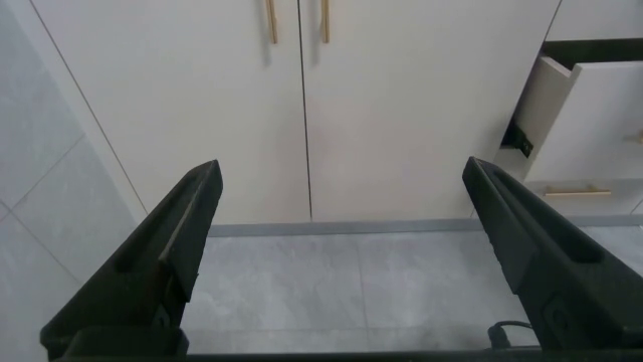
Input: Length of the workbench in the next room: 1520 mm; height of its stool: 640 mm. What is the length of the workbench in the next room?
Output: The workbench in the next room is 1520 mm long.
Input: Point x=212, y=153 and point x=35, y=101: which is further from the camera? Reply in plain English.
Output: That would be point x=212, y=153.
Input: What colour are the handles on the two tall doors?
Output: The handles are a gold or brass colour.
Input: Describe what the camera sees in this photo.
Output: The view shows a row of pale cabinets standing on a tiled floor, with two tall doors in the middle and a drawer pulled out on the right. Two dark gripper fingers reach in from the lower left and lower right. A short piece of dark cable or something similar shows near the bottom right.
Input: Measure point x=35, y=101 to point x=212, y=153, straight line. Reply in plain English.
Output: The distance is about 29.7 cm.
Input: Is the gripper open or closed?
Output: The gripper is open, with its two fingers spread wide apart.
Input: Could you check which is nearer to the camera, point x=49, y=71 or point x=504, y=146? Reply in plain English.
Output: I'd say point x=49, y=71.
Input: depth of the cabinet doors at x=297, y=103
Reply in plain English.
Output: 61.9 cm from the camera.
